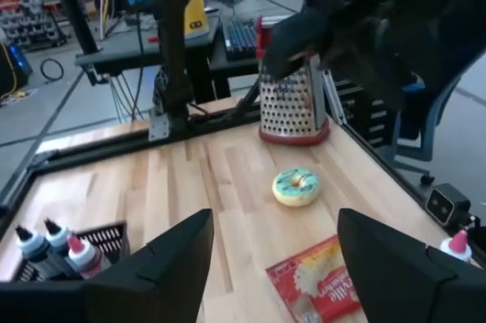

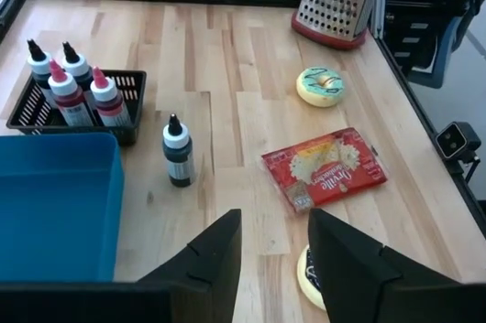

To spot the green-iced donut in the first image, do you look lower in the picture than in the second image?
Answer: Yes
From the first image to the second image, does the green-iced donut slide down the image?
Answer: No
